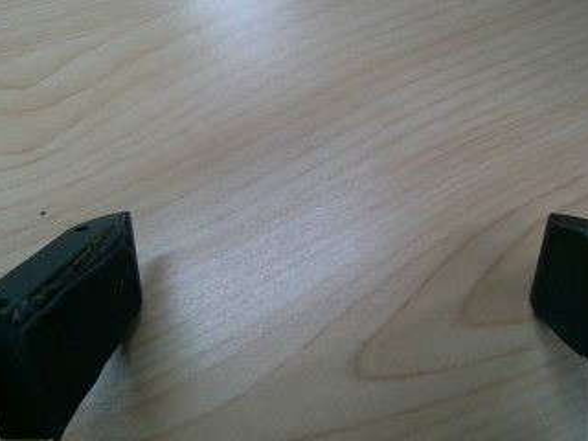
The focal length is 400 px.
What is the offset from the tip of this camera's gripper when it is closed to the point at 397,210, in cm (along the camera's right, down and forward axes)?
(1.8, -0.5, -0.6)

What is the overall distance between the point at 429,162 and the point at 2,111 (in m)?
0.128

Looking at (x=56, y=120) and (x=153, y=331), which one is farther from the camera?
(x=56, y=120)

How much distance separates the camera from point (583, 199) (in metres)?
0.107

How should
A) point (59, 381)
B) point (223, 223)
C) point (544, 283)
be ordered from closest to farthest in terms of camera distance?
1. point (59, 381)
2. point (544, 283)
3. point (223, 223)

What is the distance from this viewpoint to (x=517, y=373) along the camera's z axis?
9.0 centimetres

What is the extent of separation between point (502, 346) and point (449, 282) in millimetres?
18

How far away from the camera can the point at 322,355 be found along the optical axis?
0.300ft

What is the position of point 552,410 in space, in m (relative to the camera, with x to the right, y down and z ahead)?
(0.057, 0.042, 0.087)

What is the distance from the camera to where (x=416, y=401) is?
0.088 meters

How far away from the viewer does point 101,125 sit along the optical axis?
4.63 inches

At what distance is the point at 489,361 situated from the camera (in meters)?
0.091

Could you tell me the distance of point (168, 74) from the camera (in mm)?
126

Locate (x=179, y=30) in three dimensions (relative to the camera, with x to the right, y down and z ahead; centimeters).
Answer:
(-3.9, -6.4, 13.4)

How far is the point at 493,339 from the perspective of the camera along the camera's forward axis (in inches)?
3.65

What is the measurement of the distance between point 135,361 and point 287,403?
0.119ft

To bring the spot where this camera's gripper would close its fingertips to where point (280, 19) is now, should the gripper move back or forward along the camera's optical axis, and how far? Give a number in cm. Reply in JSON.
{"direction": "forward", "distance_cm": 2.4}

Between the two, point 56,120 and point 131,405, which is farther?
point 56,120

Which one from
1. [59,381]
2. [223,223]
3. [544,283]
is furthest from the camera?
[223,223]

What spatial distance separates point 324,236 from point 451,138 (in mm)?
48

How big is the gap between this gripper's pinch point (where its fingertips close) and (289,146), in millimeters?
26

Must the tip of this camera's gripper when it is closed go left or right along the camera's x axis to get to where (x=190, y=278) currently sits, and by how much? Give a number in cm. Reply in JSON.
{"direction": "left", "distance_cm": 3.6}

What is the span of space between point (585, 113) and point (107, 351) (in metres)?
0.142

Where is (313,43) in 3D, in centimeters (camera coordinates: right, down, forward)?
(0.6, -5.8, 13.1)

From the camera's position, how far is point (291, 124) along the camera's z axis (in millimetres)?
118

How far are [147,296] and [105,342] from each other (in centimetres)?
2.4

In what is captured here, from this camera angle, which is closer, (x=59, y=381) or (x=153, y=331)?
(x=59, y=381)
